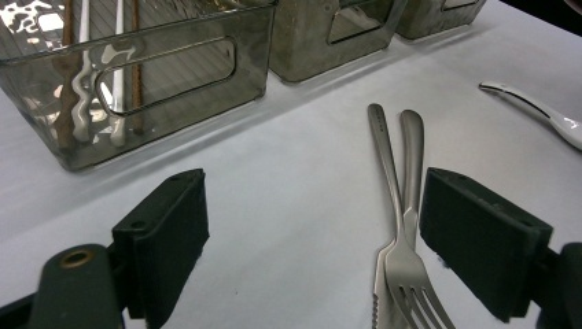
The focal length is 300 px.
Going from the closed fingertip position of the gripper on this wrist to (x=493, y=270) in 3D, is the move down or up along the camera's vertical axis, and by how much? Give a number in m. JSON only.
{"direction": "down", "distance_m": 0.018}

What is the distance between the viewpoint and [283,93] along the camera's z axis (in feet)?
0.832

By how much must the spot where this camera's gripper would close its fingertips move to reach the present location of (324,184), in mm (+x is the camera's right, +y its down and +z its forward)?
(13, 5, 87)

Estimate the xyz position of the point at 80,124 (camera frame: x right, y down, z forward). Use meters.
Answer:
(-0.112, -0.022, 0.157)

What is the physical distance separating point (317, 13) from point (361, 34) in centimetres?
7.3

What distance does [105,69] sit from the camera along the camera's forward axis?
0.147 meters

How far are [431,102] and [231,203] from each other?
211 millimetres

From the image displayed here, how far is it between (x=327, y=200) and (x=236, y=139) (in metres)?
0.078

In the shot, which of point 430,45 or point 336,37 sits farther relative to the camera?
point 430,45

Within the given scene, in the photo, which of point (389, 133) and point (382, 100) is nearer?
point (389, 133)

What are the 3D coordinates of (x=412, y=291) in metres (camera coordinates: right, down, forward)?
(0.065, 0.068, 0.159)

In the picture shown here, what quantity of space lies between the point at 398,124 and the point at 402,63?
0.100 meters

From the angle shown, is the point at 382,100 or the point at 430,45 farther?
the point at 430,45

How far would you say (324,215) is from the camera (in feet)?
0.607

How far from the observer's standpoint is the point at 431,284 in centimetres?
16.3

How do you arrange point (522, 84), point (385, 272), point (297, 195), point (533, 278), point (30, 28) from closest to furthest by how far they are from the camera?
point (533, 278)
point (385, 272)
point (297, 195)
point (30, 28)
point (522, 84)

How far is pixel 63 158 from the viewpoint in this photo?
16.6 centimetres

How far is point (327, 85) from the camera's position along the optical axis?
27.0 centimetres

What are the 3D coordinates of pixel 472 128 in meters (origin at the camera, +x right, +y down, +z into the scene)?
(0.161, -0.033, 0.262)

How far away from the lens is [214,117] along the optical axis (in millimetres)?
224

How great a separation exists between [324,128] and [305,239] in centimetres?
9.6

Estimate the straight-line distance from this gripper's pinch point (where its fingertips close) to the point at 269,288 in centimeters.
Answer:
7.2

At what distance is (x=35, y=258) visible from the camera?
0.145 metres

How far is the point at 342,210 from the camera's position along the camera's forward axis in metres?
0.189

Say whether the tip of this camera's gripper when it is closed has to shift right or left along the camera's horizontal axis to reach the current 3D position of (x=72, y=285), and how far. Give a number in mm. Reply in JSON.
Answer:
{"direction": "left", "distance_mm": 49}

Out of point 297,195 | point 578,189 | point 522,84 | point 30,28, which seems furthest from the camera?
point 522,84

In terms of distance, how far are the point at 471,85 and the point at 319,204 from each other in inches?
9.17
